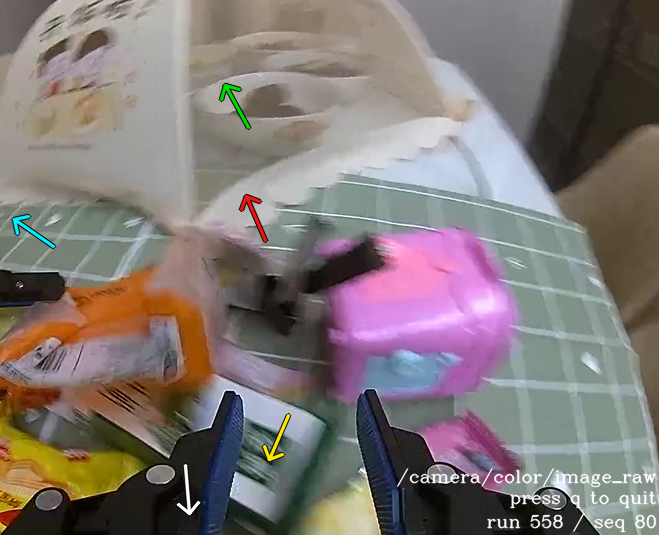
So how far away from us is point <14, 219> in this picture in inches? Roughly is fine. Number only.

12

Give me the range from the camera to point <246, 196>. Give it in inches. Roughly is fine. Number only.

12

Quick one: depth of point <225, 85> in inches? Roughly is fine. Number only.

16

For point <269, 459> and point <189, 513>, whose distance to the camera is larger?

point <269, 459>

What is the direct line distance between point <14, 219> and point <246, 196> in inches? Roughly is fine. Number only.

11

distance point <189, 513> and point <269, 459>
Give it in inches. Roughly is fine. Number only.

4

